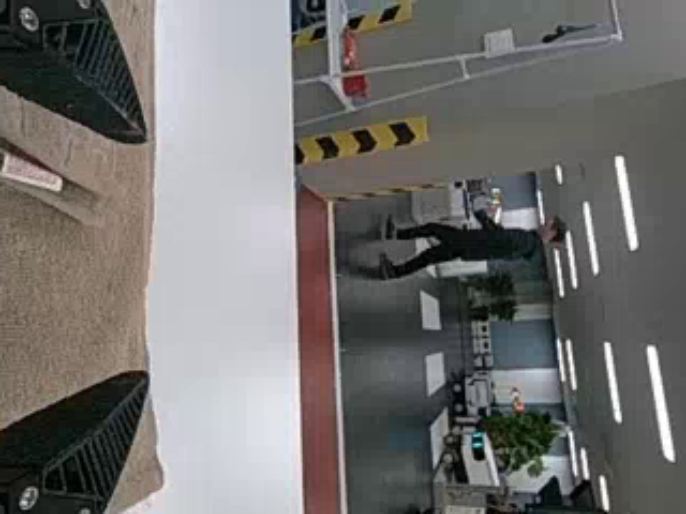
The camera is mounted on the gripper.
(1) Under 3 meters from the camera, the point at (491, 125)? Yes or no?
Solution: Yes.
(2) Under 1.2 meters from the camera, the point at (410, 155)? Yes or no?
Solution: No.
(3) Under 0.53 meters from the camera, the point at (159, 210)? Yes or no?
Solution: Yes.
